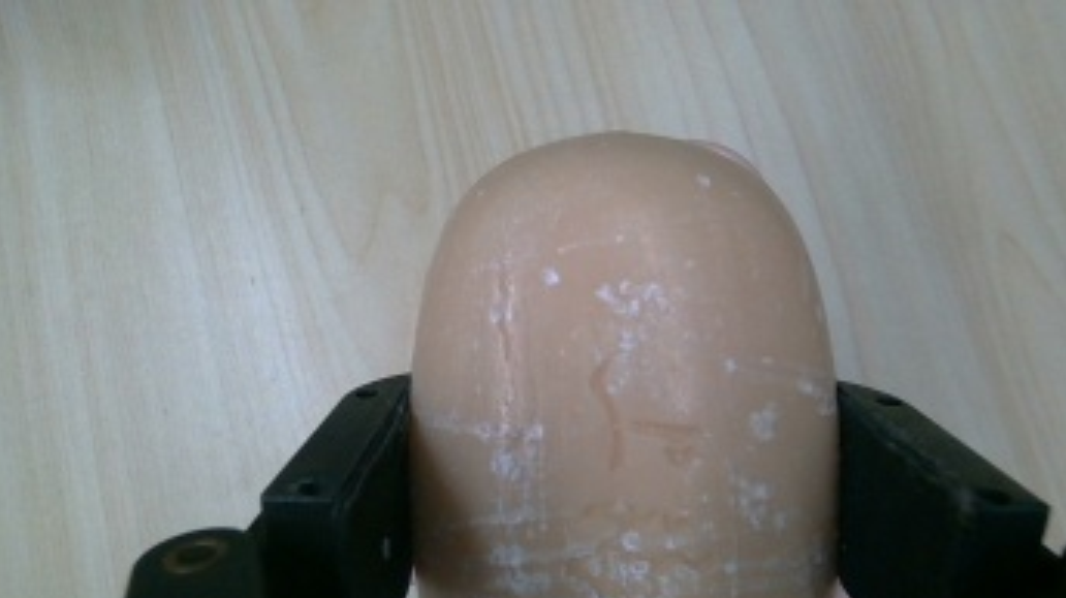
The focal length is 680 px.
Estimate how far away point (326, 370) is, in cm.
19.7
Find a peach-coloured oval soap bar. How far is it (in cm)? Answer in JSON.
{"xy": [621, 395], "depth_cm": 7.3}
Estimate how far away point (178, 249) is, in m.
0.203
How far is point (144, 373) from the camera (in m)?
0.198
